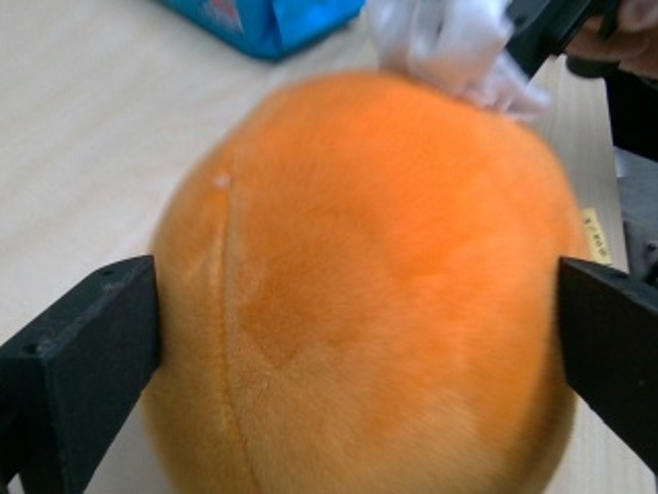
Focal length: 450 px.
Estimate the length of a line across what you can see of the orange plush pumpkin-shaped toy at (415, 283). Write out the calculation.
Actual size ≈ 8.3 cm
Opposite edges: (159, 283), (554, 283)
Size in pixels = 554 − 159 = 395 px
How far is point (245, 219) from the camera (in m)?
0.09
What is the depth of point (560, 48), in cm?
11.9
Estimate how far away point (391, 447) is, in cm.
7.5
